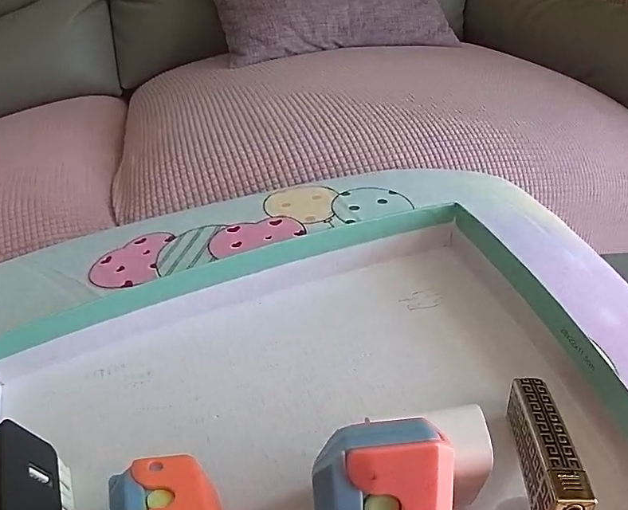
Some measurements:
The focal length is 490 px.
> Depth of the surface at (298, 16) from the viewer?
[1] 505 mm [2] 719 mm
2
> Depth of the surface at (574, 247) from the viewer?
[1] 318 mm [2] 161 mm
1
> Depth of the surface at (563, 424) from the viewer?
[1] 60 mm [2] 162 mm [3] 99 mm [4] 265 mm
2
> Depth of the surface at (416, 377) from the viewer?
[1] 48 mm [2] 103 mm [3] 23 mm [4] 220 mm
4
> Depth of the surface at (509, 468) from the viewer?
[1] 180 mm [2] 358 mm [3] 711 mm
1
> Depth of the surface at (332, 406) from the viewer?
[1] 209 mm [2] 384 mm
1
